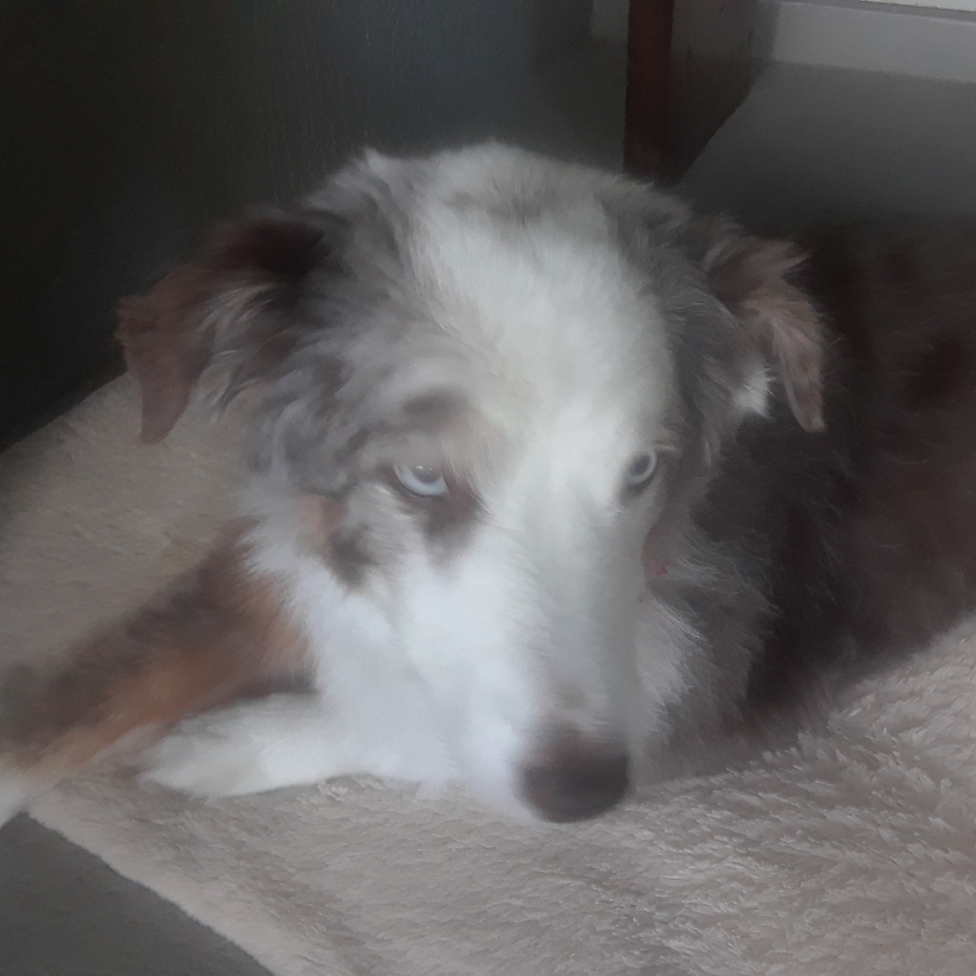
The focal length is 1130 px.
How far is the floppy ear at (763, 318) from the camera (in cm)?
47.0
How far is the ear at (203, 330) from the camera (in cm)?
43.0
